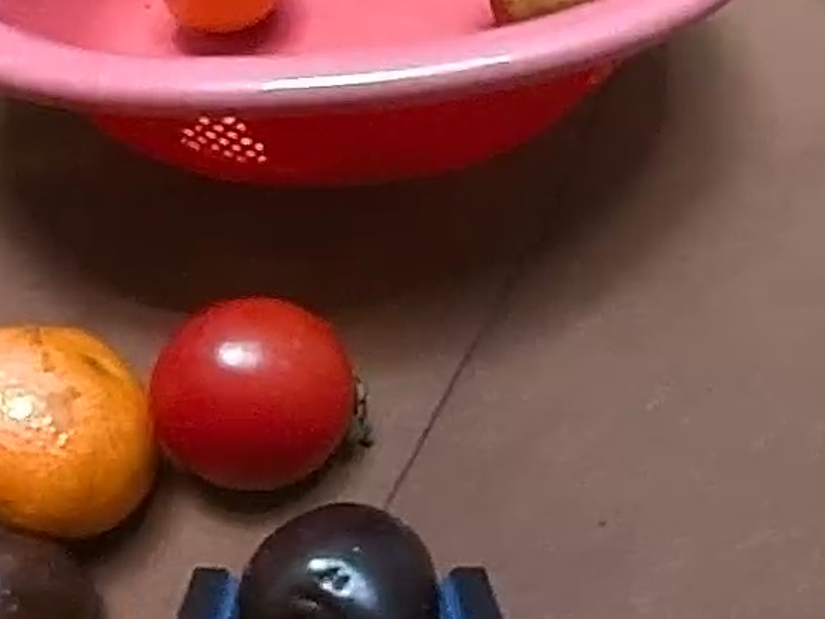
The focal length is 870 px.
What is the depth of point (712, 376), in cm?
14.9
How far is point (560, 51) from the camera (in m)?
0.12
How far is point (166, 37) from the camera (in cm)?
21.5
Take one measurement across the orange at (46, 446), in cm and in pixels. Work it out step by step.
True size ≈ 3.2 cm
Opposite edges: (46, 326), (46, 534)
Size in the image = 534 − 326 = 208 px
